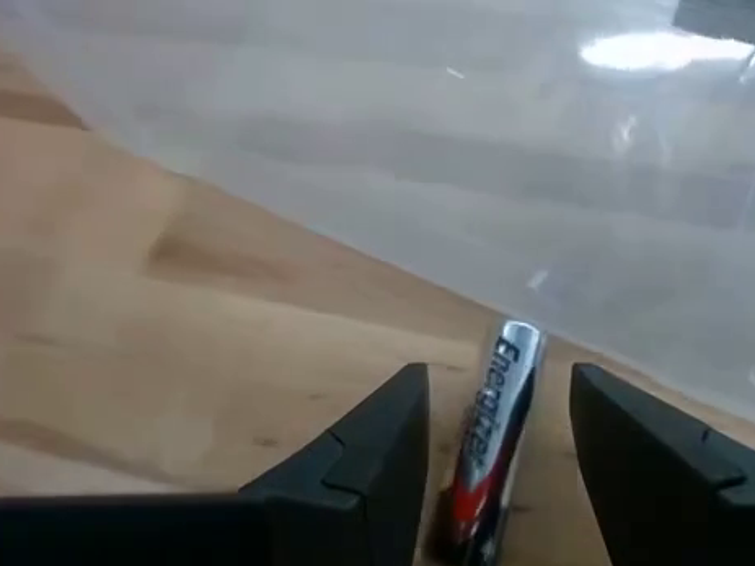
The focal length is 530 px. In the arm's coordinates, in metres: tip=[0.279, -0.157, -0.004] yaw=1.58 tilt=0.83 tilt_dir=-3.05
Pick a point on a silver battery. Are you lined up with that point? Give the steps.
Silver battery: pixel (486, 428)
Going straight down, the gripper lands at: (508, 386)
Error right in the image ~ -0.005 m
Error up in the image ~ -0.008 m
Image right, in the arm's axes = (cos(yaw), sin(yaw)) = (cos(1.58), sin(1.58)) = (-0.009, 1.000)
Image up, in the arm's axes = (-sin(yaw), cos(yaw)) = (-1.000, -0.009)
Move = error right * image right + error up * image up = -0.005 * (-0.009, 1.000) + (-0.008) * (-1.000, -0.009) = (0.008, -0.005) m
New position = tip + move = (0.279, -0.157) + (0.008, -0.005) = (0.287, -0.162) m
Distance to move = sqrt(0.008**2 + (-0.005)**2) = 0.009 m
Lined up (within 0.02 m)? 0.009 < 0.02, so yes
